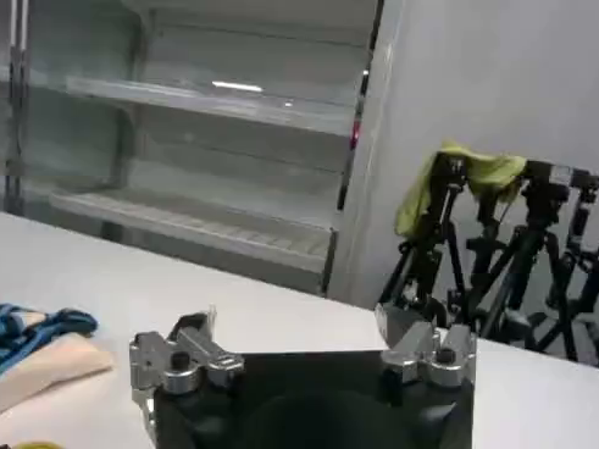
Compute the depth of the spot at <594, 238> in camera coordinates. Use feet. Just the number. 4.5
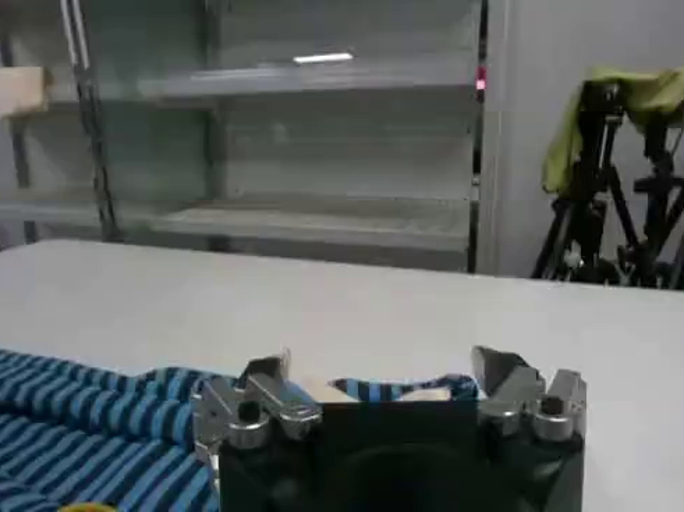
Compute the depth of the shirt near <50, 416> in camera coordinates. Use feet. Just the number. 1.1
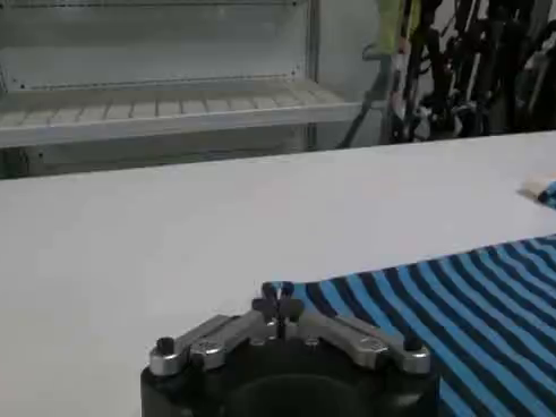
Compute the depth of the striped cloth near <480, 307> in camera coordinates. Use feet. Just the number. 0.8
